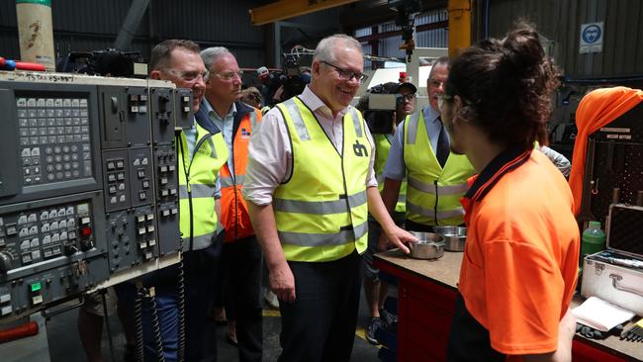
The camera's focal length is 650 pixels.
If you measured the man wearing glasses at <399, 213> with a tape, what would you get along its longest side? 1.61 meters
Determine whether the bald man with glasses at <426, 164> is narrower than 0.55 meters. Yes
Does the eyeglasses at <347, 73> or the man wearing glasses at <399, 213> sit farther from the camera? The man wearing glasses
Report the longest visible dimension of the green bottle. 0.18 meters
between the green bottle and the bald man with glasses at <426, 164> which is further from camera The bald man with glasses
